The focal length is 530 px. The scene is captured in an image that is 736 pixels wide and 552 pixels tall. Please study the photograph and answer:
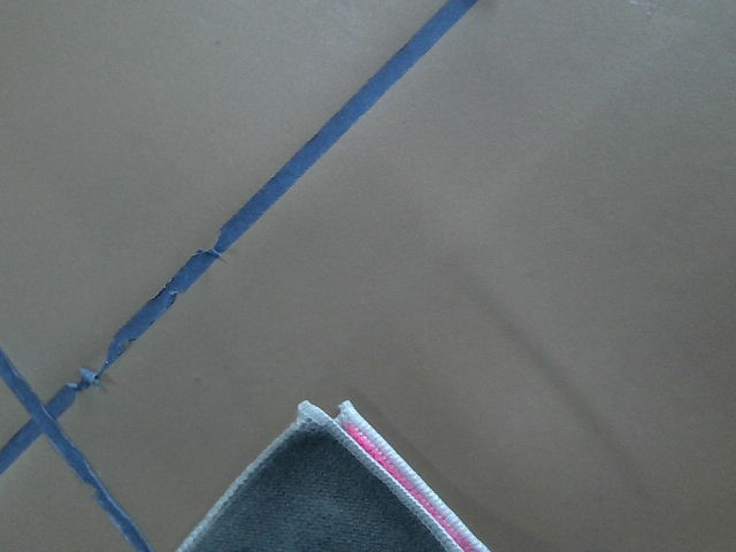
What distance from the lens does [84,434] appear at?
0.911 feet

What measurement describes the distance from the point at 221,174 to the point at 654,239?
0.677 feet

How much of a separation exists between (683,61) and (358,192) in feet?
0.511

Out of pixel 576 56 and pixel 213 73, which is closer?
pixel 576 56

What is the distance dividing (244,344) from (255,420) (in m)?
0.038

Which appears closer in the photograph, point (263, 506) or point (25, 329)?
point (263, 506)

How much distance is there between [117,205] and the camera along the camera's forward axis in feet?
0.910

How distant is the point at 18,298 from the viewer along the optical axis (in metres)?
0.286

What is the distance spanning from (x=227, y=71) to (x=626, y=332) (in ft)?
0.749

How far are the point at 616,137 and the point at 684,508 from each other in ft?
0.543

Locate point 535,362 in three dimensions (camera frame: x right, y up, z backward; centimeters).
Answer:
(7.5, -4.0, -24.2)

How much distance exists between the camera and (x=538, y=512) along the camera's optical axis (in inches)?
9.46

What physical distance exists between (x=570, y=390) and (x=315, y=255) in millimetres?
133

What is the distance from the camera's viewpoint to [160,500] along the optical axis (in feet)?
0.887

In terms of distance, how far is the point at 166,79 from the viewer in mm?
274

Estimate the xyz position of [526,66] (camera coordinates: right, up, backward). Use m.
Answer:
(0.072, 0.096, -0.245)

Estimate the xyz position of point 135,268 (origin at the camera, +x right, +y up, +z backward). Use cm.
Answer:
(-12.1, 0.3, -27.5)

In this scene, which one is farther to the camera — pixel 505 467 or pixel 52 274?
pixel 52 274

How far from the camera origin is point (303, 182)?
0.261 m

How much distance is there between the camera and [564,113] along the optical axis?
0.242 metres

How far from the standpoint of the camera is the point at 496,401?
24.4cm
